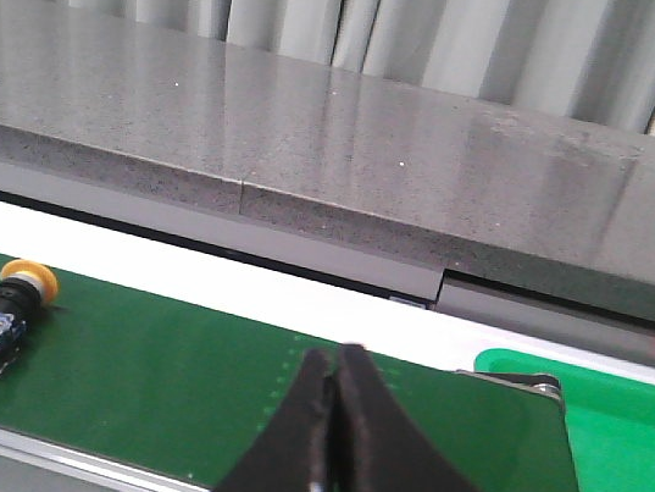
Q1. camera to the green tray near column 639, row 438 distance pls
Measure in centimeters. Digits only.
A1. 50.7

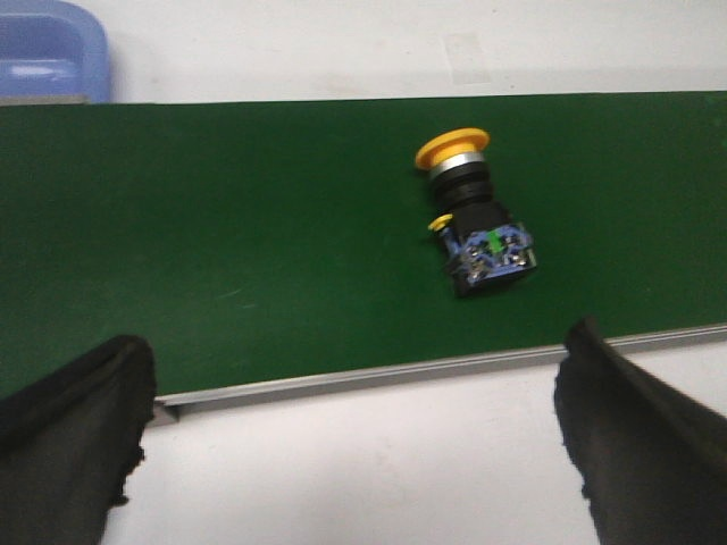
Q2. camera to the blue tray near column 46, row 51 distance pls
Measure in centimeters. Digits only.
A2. 35.8

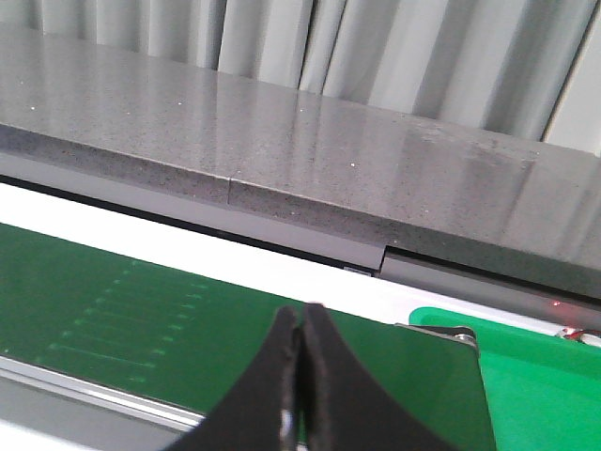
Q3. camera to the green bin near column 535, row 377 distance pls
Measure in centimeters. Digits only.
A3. 50.3

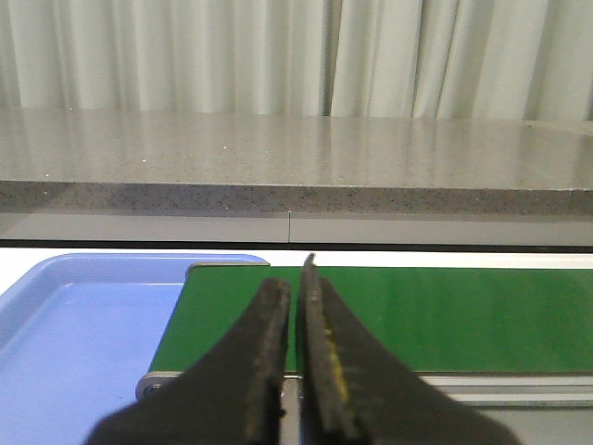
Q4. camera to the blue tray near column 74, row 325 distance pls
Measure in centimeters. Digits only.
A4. 45.1

